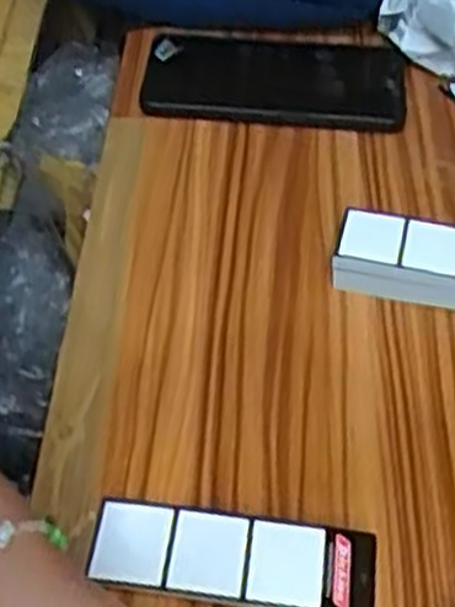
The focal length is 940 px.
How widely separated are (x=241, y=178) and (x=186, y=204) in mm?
39

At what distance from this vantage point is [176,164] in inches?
22.69

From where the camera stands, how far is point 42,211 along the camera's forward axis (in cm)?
65.7

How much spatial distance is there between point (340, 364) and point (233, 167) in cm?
15.2

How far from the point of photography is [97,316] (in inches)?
20.24

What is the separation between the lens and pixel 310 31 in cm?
64.7

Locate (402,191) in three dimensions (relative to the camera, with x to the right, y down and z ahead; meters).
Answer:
(0.110, -0.070, 0.586)

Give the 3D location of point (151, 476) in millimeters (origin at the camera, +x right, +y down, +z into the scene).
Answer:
(-35, 80, 450)

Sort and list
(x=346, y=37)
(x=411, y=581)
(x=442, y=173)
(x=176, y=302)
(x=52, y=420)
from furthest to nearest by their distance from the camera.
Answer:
(x=346, y=37), (x=442, y=173), (x=176, y=302), (x=52, y=420), (x=411, y=581)

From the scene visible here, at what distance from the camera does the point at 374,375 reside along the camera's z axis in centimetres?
48.6

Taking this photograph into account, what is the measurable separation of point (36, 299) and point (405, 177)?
11.26 inches

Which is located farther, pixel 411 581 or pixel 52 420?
pixel 52 420

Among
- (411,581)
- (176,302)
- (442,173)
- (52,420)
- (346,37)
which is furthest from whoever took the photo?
(346,37)

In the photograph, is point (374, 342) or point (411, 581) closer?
point (411, 581)

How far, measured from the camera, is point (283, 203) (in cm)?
55.7

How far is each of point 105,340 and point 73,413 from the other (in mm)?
47

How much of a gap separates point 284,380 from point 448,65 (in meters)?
0.268

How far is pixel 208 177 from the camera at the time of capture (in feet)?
1.869

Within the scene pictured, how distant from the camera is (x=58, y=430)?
46.3 cm

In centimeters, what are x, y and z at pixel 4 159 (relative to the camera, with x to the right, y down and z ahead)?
(-13.8, -8.9, 57.4)

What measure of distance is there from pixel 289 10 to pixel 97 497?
0.378m

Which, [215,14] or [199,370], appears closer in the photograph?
[199,370]

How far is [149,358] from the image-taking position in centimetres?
49.7
